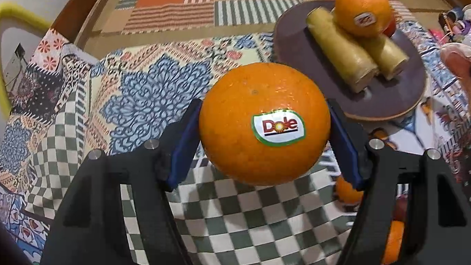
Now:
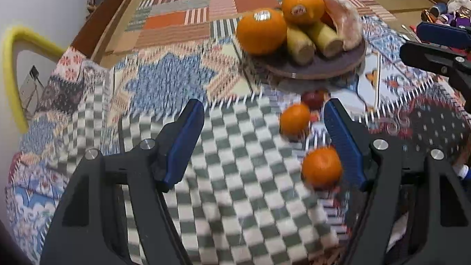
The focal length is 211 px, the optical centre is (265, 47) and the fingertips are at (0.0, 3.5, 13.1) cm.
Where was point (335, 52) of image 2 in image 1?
[395, 74]
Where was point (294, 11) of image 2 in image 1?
[359, 19]
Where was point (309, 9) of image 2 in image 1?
[378, 18]
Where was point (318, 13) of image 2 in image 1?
[386, 24]
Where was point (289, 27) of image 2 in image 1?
[342, 38]
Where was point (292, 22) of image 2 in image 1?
[347, 31]
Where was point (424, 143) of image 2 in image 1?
[468, 188]
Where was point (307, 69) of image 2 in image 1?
[366, 101]
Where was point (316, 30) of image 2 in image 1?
[378, 45]
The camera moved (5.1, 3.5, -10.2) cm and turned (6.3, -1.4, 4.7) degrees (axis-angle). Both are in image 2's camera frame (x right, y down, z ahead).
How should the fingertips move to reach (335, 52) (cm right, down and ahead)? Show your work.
In image 1: (395, 74)
Lens distortion: too large to triangulate
Depth ≈ 30.0 cm
Right of the camera ≈ 10.3 cm
Down from the camera ≈ 0.7 cm
Offset = (right, down, depth) − fingertips = (10.3, 0.7, 30.0) − (0.0, 3.5, 13.1) = (10.3, -2.8, 16.9) cm
If I closed now, would that point be between the fingertips? no
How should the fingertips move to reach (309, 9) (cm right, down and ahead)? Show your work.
In image 1: (378, 18)
Lens distortion: too large to triangulate
Depth ≈ 28.3 cm
Right of the camera ≈ 6.1 cm
Down from the camera ≈ -5.3 cm
Offset = (right, down, depth) − fingertips = (6.1, -5.3, 28.3) − (0.0, 3.5, 13.1) = (6.1, -8.8, 15.2) cm
If I closed now, would that point be between the fingertips? no
